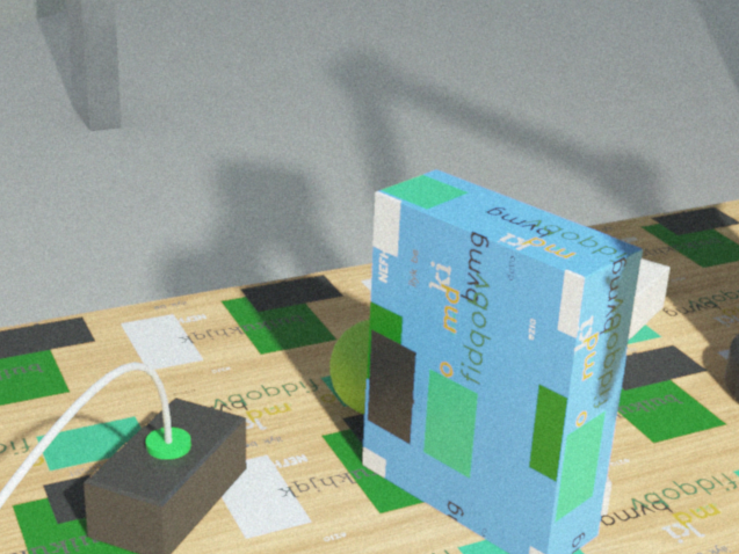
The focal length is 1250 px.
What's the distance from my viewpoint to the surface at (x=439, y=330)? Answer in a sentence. Measured from the camera, the surface at (x=439, y=330) is 77.6cm away.
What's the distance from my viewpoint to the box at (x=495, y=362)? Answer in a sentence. Measured from the camera, the box at (x=495, y=362) is 74.9cm away.
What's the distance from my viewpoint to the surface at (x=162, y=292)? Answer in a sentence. Measured from the camera, the surface at (x=162, y=292) is 263.3cm away.
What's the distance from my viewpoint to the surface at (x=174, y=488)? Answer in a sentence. Measured from the camera, the surface at (x=174, y=488) is 76.4cm away.
